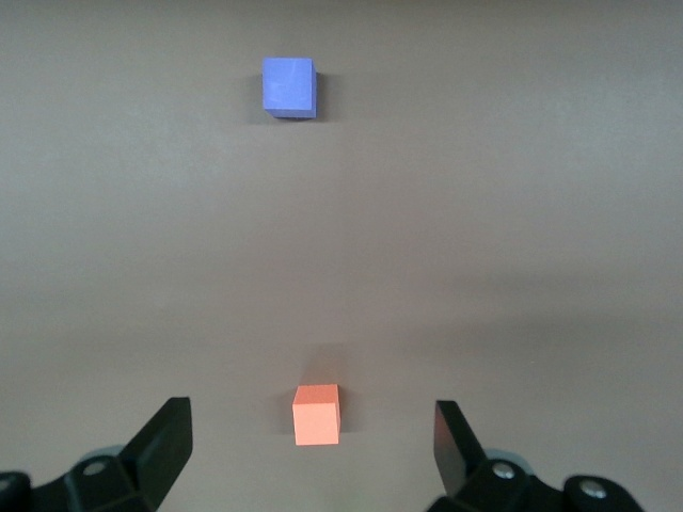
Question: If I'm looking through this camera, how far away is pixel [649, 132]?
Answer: 0.555 m

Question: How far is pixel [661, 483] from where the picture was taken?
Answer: 0.649 m

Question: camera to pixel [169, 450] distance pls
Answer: 0.131 m

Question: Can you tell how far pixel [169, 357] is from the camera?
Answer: 0.623 m

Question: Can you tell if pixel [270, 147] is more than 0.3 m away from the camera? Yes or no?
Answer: yes

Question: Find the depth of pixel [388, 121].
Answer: 0.557 m

